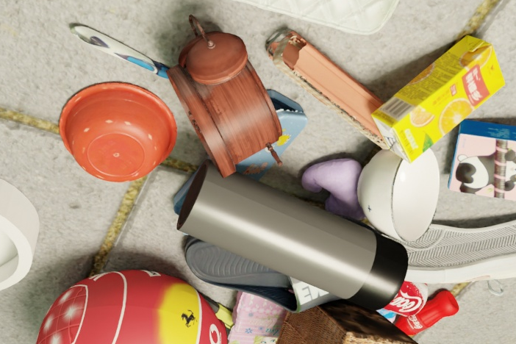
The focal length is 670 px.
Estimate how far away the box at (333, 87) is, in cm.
72.0
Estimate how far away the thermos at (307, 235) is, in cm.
73.4
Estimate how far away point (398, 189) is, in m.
0.75
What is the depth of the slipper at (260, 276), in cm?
82.8
